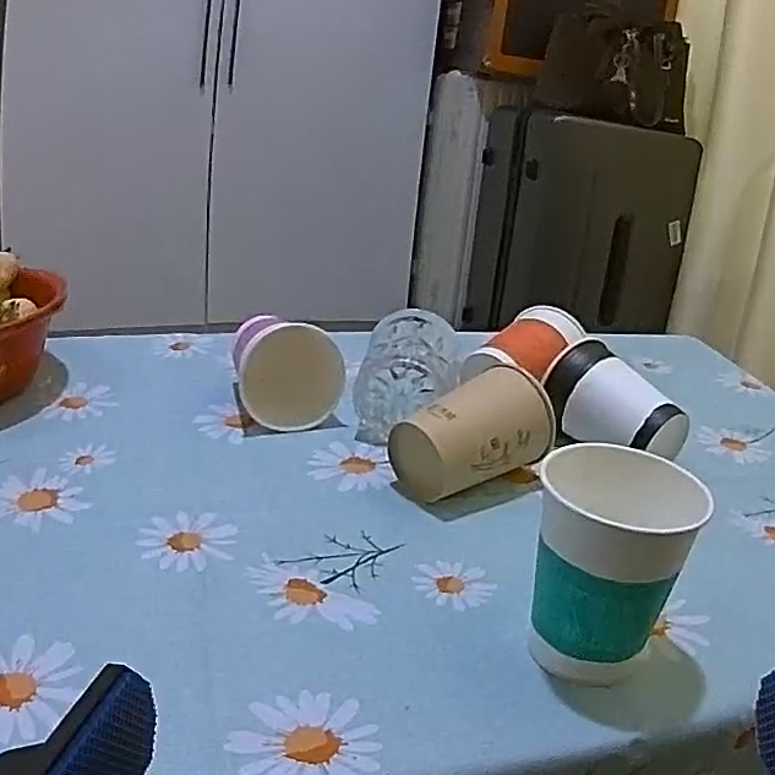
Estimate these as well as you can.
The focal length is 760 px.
Would `dist(the brown paper cup near column 494, row 424) > dist(the teal-banded paper cup near column 610, row 617)` evaluate to true, with dist measured from the camera? Answer: yes
Suppose a person claims the teal-banded paper cup near column 610, row 617 is closer to the lens than the brown paper cup near column 494, row 424. Is that person right or wrong? Answer: right
If you convert top-origin pixel y to y-up coordinates using y' = height - y, which has the smaller y', the brown paper cup near column 494, row 424 or the teal-banded paper cup near column 610, row 617? Answer: the teal-banded paper cup
